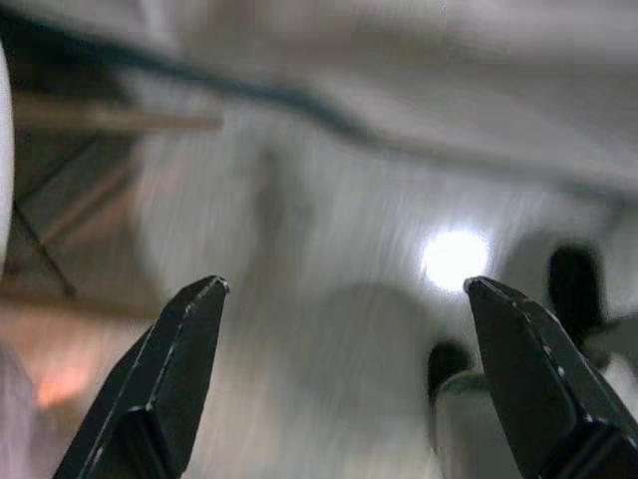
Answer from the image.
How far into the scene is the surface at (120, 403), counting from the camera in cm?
6.7 cm
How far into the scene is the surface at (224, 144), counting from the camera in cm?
68.3 cm
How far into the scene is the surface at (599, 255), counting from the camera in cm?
59.7 cm
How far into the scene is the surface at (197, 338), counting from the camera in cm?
8.7 cm
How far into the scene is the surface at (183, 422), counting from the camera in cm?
7.8 cm
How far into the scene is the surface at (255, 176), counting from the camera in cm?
67.3 cm
